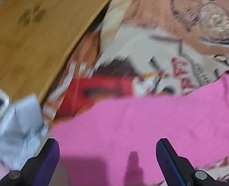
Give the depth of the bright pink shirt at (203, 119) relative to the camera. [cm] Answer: Close to 19.4 cm.
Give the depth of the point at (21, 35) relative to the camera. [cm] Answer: Close to 33.0 cm.
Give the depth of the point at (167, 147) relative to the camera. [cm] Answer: Close to 9.5 cm.
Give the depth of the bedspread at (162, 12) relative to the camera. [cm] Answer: Close to 36.0 cm.
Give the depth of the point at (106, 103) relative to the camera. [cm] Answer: Close to 19.4 cm.
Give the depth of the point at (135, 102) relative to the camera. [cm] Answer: Close to 19.9 cm.
